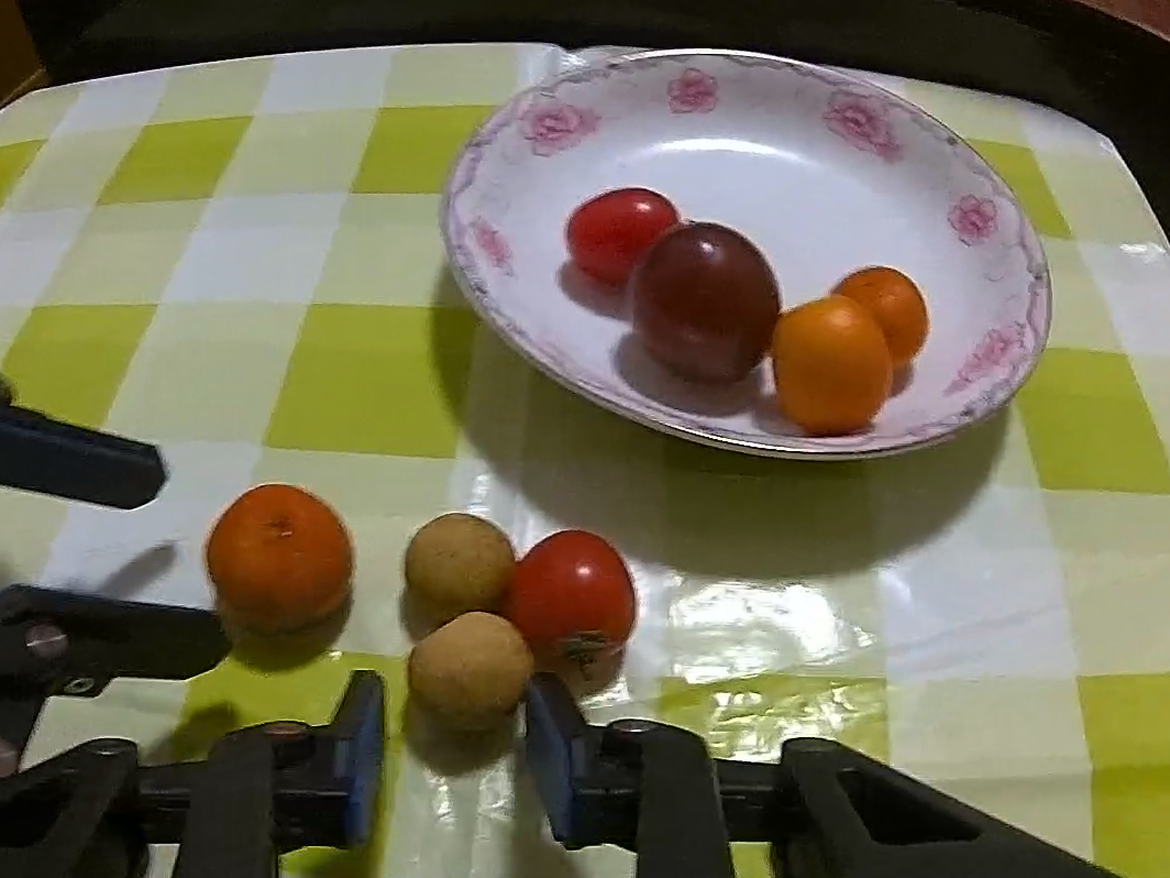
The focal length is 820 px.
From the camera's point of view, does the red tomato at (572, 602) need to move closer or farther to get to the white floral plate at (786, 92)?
Farther

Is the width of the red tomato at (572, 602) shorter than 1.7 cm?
Nope

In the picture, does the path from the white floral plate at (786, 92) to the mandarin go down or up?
Down

